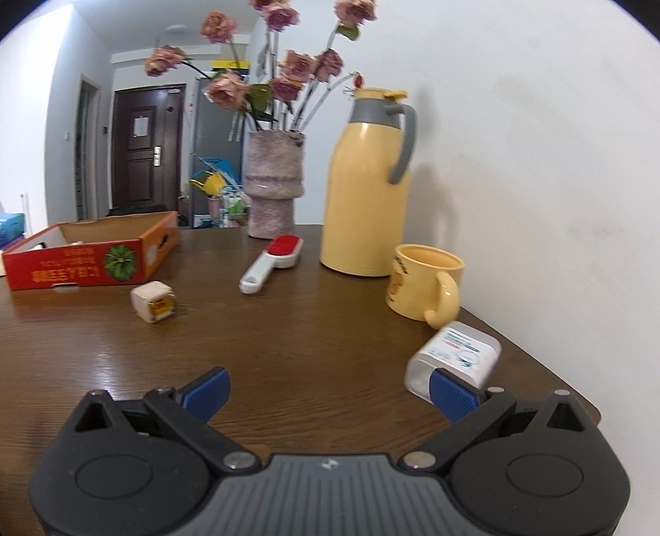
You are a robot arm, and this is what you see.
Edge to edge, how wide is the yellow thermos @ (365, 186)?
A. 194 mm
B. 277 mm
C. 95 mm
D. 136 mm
D
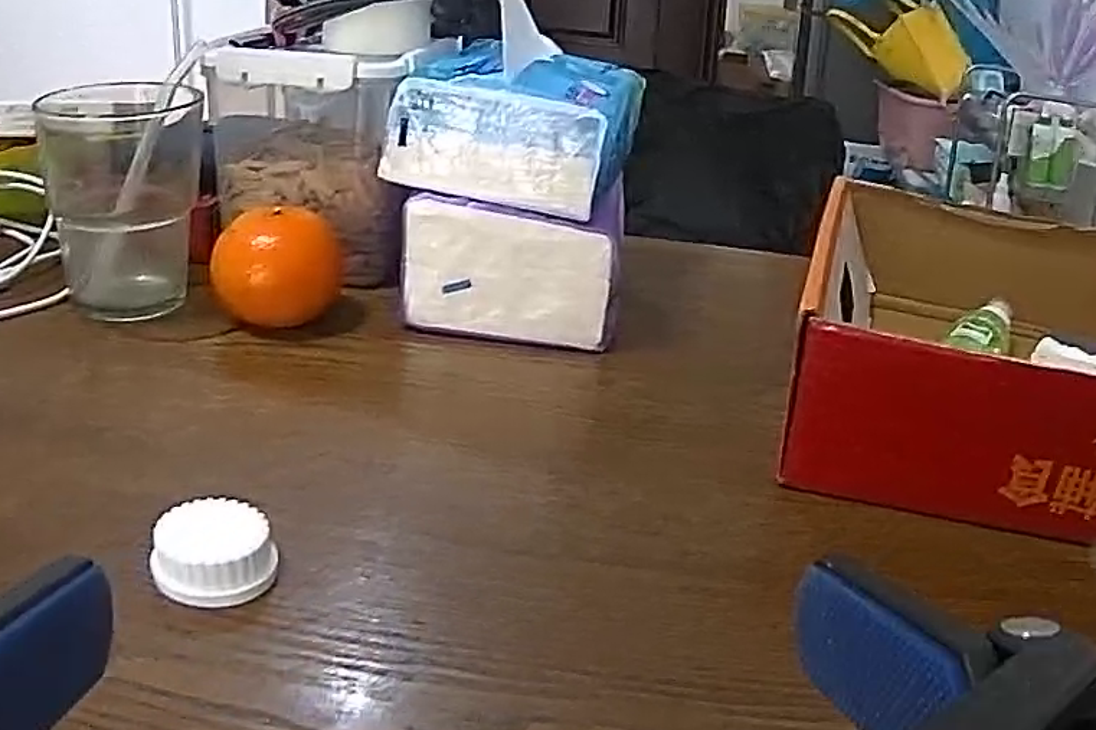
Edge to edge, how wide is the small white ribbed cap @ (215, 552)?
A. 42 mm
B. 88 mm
A
